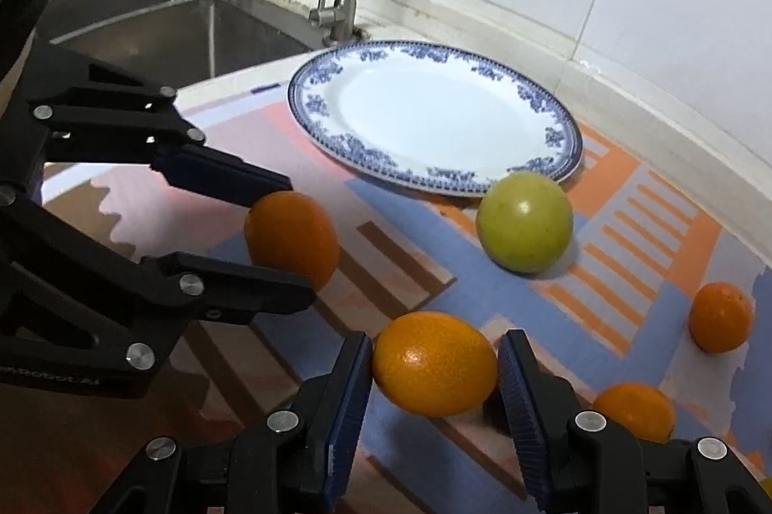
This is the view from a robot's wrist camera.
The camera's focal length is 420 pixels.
<question>Please check if the green fruit seen at (525, 216)'s width goes beyond 3 cm. Answer yes or no.</question>
<answer>yes</answer>
<question>Please determine how far apart the blue-rimmed plate seen at (446, 120) and the green fruit seen at (525, 216) are. (Unit: centimeters) Round it.</question>
<answer>14 cm</answer>
<question>depth from camera for the blue-rimmed plate
(Unit: centimeters) Round it.</question>
<answer>30 cm</answer>
